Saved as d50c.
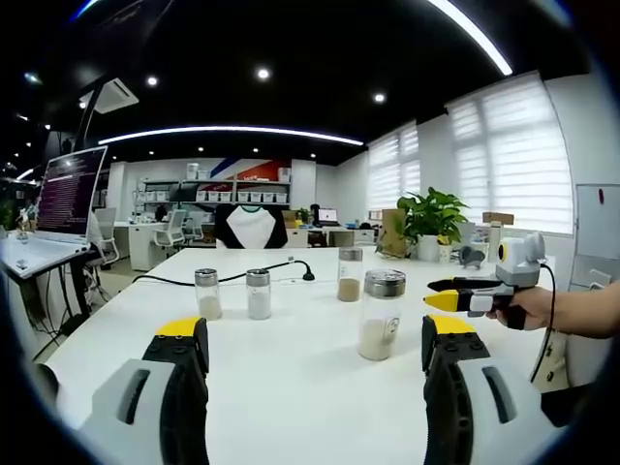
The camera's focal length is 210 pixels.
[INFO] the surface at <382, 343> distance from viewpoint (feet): 0.7
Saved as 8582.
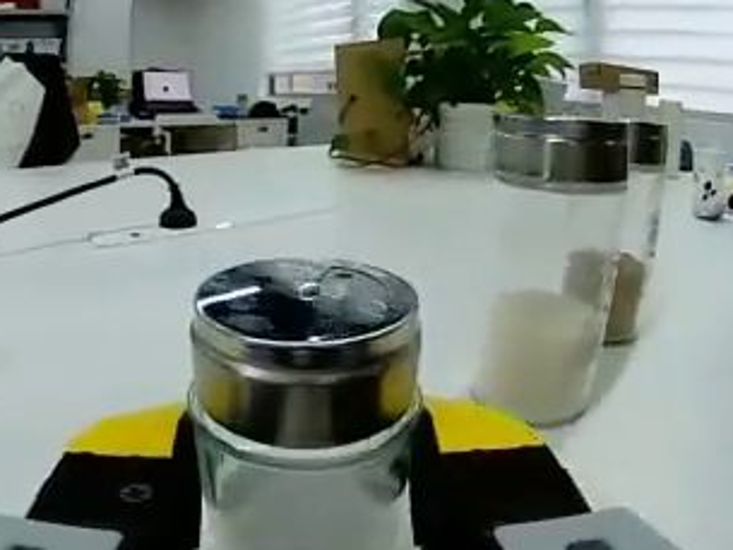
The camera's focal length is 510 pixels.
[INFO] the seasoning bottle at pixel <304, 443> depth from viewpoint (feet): 0.3
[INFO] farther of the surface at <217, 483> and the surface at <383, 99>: surface at <383, 99>
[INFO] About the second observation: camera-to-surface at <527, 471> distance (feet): 0.3
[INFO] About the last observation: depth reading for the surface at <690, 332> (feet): 0.9
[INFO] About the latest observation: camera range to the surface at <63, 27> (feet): 12.3
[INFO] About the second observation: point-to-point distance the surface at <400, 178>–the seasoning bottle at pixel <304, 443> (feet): 2.5
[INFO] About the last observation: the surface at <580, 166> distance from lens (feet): 0.5
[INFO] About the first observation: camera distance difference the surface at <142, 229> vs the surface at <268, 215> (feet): 3.3
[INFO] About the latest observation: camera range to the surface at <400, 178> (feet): 2.7
